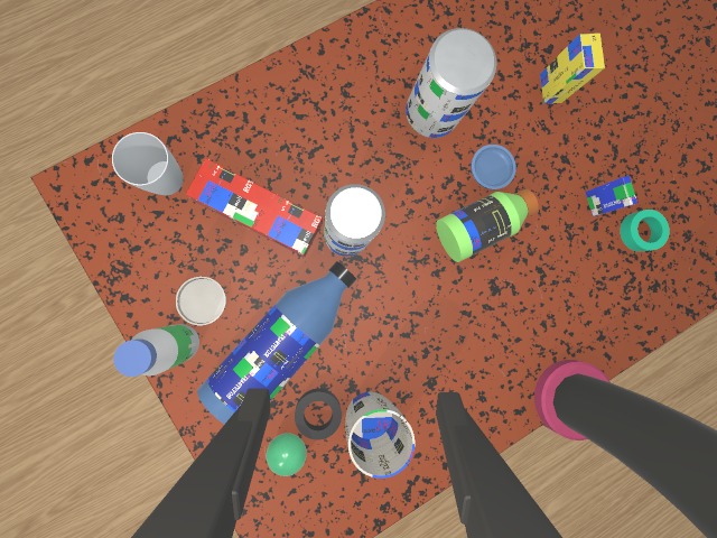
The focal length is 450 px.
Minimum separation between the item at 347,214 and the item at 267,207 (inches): 0.2
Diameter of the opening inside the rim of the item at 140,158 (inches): 2.0
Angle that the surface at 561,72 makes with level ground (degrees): 90
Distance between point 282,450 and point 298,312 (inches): 5.7
